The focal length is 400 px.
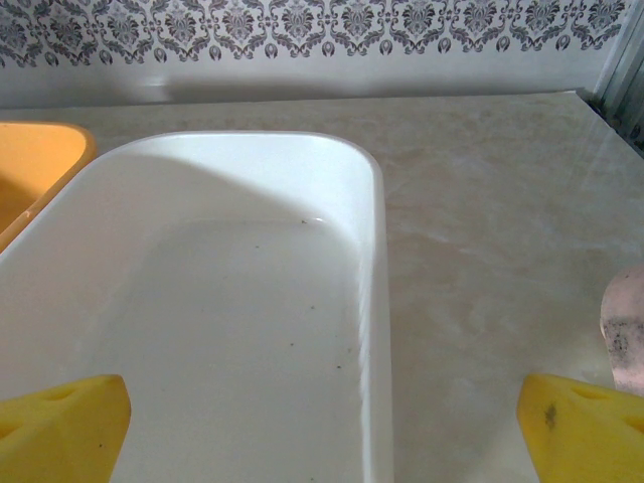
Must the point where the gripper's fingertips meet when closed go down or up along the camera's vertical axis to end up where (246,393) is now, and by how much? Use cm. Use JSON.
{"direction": "down", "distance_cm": 3.4}

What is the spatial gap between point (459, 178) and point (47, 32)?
0.43m

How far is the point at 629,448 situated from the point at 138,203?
9.91 inches

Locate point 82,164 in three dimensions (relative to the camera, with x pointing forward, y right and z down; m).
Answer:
(0.219, -0.134, -0.045)

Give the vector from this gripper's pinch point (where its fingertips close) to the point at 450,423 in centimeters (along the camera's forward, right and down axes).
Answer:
(8.0, 5.6, 4.3)

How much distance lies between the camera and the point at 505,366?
192mm

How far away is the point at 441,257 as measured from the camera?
247 millimetres

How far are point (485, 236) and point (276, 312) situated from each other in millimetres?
144

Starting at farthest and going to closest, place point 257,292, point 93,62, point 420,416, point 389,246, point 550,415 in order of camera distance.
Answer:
1. point 93,62
2. point 389,246
3. point 257,292
4. point 420,416
5. point 550,415

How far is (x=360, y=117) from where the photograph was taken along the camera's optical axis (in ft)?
1.26

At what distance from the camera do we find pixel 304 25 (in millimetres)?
395

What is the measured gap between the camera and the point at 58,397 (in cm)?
7.7

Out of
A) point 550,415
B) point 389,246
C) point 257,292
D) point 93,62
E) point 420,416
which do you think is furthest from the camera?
point 93,62

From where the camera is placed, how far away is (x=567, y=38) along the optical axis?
0.40 meters

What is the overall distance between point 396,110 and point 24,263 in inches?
13.08

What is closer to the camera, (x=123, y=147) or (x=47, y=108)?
(x=123, y=147)

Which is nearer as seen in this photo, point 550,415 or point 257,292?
point 550,415

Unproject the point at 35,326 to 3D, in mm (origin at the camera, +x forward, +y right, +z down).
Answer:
(180, -132, 37)

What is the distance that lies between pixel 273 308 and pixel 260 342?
22 millimetres

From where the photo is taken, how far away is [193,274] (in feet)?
0.79

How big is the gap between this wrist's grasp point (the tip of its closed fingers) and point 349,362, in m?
0.10

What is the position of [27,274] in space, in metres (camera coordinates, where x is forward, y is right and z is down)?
(0.175, -0.132, 0.013)

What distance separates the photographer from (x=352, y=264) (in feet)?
0.79

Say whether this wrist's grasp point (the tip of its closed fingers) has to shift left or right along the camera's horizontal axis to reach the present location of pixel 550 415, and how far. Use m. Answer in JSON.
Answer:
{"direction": "right", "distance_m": 0.048}

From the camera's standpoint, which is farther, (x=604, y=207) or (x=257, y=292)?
(x=604, y=207)

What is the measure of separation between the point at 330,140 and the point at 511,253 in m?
0.13

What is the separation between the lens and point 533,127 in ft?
1.17
